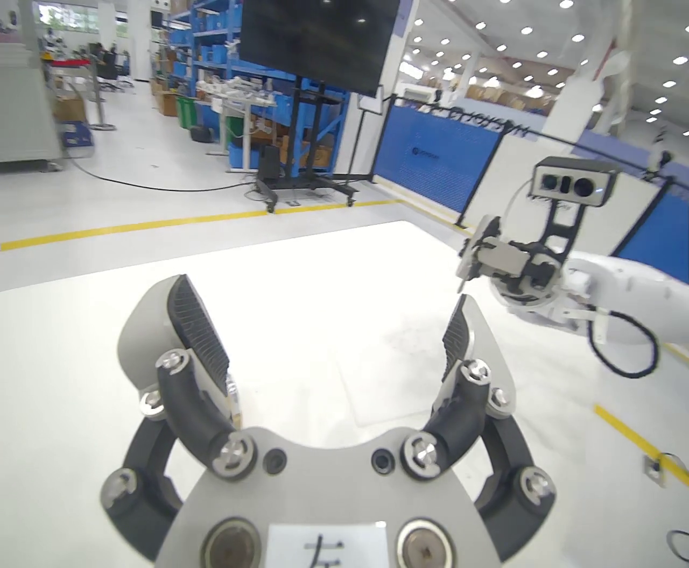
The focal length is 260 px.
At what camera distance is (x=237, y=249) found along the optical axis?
485 mm

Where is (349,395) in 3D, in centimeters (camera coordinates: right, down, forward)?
(1.8, 13.4, 30.7)

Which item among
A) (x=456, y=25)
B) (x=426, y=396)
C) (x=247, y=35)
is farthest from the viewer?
(x=456, y=25)

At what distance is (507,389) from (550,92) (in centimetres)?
717.7

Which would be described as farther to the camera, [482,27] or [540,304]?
[482,27]

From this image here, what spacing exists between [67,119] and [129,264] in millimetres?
2410

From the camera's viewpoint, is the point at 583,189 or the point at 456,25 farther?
the point at 456,25

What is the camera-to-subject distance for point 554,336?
514 millimetres

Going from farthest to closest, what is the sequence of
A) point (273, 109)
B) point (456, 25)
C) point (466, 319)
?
point (456, 25) → point (273, 109) → point (466, 319)

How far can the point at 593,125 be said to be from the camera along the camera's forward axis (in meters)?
4.023

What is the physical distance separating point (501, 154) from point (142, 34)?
7.093 m

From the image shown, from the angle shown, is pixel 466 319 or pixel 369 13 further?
pixel 369 13

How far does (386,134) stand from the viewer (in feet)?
12.013

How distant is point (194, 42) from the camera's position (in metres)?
3.944

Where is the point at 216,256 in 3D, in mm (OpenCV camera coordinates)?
(-212, -50, 454)

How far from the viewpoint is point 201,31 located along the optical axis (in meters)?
3.780

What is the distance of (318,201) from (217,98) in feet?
7.198

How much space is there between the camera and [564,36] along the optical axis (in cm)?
378.1

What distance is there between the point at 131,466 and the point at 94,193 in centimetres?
260.3

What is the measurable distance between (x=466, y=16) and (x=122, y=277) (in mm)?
6985

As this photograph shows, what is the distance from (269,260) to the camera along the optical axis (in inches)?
19.00

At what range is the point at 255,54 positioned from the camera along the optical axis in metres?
1.729

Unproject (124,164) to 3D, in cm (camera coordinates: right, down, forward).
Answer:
(-205.7, -116.6, 238.1)
